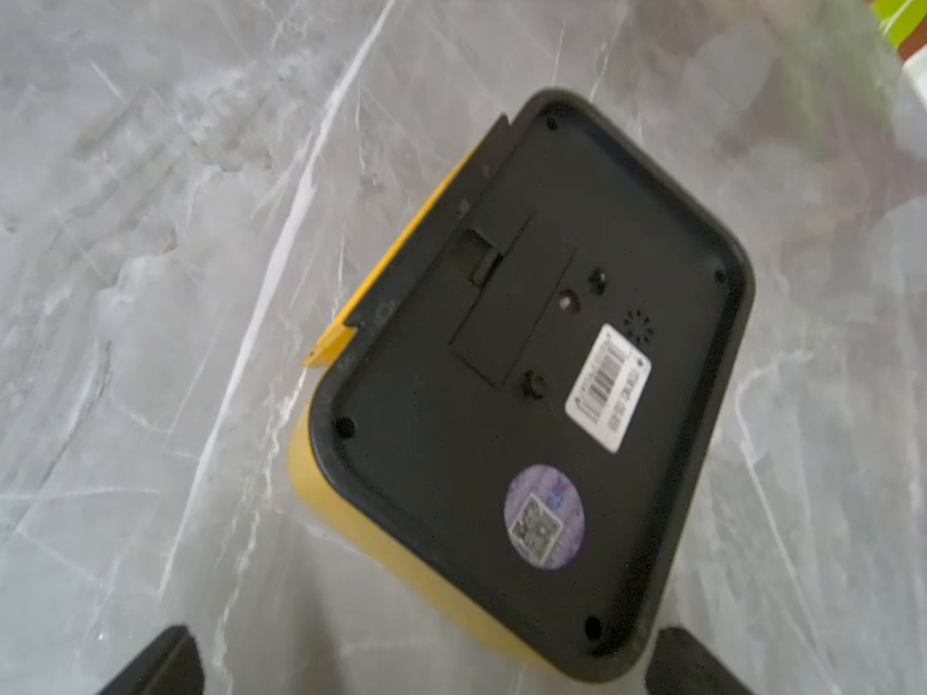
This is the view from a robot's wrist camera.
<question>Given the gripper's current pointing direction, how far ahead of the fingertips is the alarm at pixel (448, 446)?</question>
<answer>50 mm ahead.</answer>
